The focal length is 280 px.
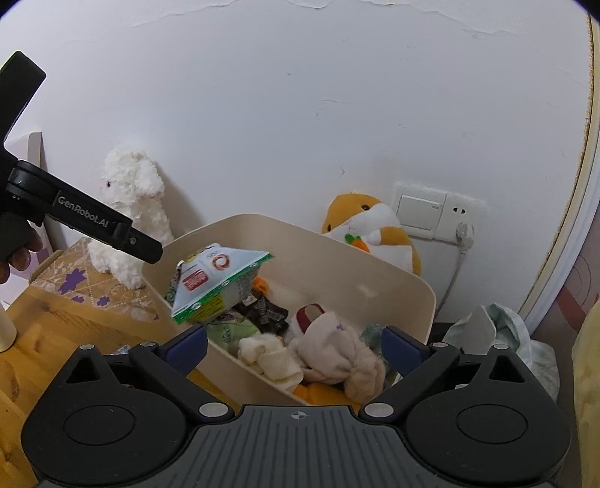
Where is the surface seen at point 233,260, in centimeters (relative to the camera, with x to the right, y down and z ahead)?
(-5.9, 0.0, 24.6)

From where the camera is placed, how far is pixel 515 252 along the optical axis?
1.396 ft

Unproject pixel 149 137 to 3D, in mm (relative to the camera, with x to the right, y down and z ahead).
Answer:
(-262, -216, 404)

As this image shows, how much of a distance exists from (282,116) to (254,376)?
0.354m

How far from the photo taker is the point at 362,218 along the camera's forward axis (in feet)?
1.202

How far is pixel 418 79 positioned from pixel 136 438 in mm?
455

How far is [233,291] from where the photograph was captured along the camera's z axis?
0.818 ft

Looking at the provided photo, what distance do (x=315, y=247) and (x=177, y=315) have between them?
20.8 centimetres

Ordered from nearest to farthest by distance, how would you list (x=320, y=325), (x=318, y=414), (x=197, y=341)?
(x=318, y=414) → (x=197, y=341) → (x=320, y=325)

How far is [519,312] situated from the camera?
488 millimetres

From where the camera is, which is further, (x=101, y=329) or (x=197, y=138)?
(x=197, y=138)

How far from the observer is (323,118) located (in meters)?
0.369

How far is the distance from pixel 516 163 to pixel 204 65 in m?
0.536

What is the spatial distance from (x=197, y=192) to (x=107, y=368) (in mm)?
440

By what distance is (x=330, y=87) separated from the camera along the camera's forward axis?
34.3 centimetres

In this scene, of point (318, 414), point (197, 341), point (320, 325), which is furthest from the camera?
point (320, 325)

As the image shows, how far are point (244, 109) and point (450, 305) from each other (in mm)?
521

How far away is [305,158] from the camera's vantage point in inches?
16.01

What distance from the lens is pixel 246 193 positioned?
1.470 feet

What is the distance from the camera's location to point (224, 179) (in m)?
0.441

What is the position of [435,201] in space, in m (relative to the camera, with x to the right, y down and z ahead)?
(0.221, -0.097, 0.404)

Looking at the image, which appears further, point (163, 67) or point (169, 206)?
point (169, 206)
